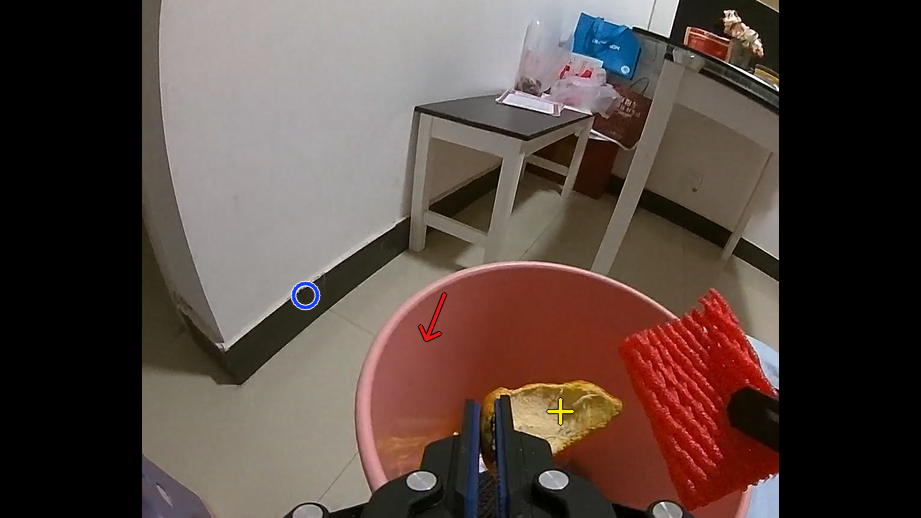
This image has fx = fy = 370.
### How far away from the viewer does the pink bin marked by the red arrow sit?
roughly 22 centimetres

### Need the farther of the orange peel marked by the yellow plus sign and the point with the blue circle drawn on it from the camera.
the point with the blue circle drawn on it

